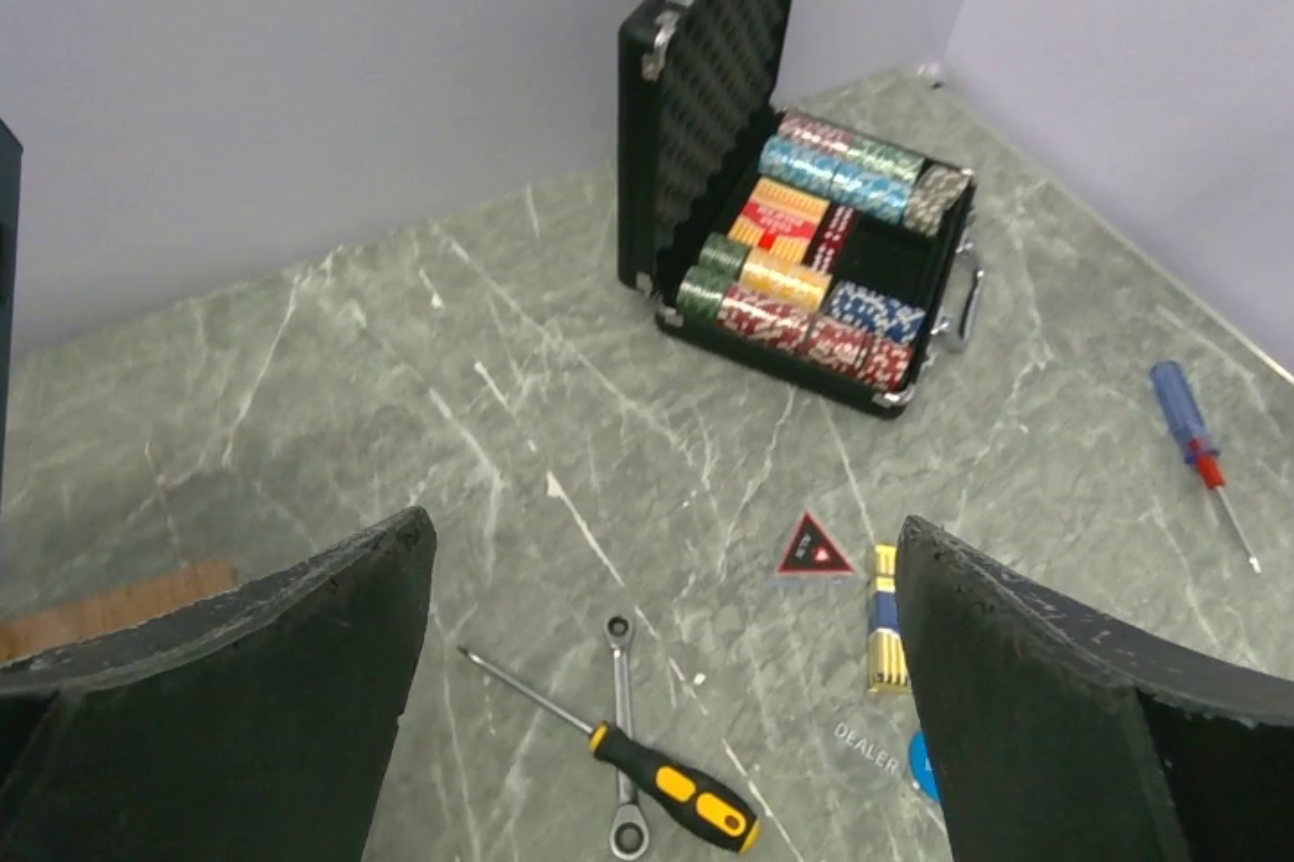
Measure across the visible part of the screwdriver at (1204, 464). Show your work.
Real size ≈ 18.1 cm
Endpoints: (1158, 363), (1253, 570)
Size in pixels = √((1253 - 1158)² + (570 - 363)²) = 228 px
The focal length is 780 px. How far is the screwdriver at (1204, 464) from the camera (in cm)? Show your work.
Depth = focal length · real size / size in pixels = 780 · 18.1 / 228 = 61.9 cm
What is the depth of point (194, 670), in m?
0.076
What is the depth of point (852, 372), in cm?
58.3
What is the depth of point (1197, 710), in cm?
6.0
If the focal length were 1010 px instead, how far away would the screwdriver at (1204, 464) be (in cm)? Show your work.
Depth = focal length · real size / size in pixels = 1010 · 18.1 / 228 = 80.2 cm
